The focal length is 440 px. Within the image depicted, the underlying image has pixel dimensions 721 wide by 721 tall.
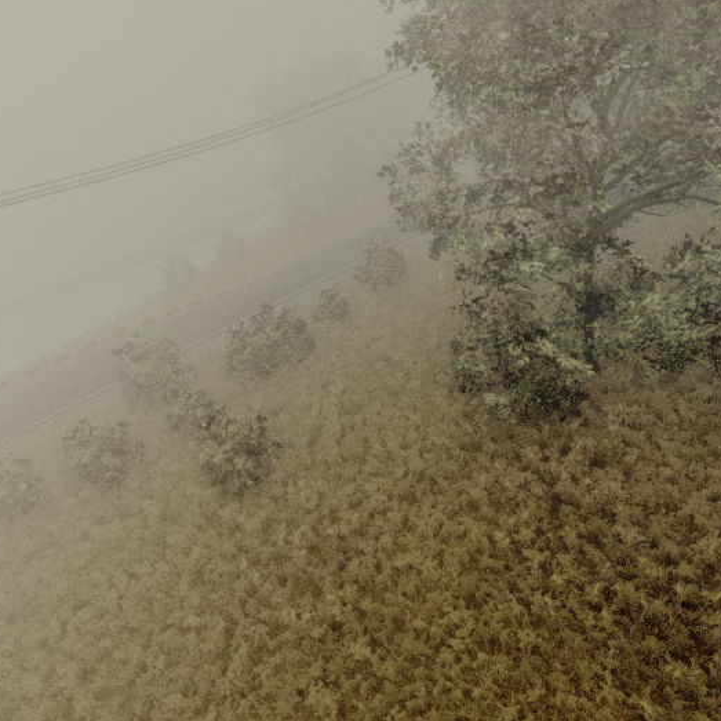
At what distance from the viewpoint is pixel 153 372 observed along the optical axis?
69.8ft

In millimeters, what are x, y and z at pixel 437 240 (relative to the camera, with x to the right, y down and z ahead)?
(2768, -4415, 16384)

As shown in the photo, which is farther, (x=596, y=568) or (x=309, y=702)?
(x=596, y=568)

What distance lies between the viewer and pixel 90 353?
31.3m

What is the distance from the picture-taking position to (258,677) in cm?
1012

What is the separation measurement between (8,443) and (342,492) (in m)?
20.0

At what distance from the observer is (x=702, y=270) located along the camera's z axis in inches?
493

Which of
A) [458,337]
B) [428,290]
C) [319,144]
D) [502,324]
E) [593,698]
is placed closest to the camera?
[593,698]

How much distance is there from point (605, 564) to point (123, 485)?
1649 cm

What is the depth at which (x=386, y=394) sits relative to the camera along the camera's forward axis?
1805cm

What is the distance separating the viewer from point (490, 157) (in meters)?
14.8

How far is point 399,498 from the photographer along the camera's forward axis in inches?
521

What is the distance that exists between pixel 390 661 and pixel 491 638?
2.24 m

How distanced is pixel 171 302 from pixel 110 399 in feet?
47.3

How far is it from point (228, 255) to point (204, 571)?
3453 centimetres

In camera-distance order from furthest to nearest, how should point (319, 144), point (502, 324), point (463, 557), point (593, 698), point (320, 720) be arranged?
point (319, 144) > point (502, 324) > point (463, 557) > point (320, 720) > point (593, 698)

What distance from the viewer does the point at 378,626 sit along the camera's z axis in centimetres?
1023

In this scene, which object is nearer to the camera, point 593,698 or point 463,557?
point 593,698

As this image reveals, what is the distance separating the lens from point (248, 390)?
2115cm

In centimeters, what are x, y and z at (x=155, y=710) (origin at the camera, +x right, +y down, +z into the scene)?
(-459, 778, 955)

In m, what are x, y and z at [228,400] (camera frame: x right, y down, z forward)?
(-6.43, 1.90, 20.85)

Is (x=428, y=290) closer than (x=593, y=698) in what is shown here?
No
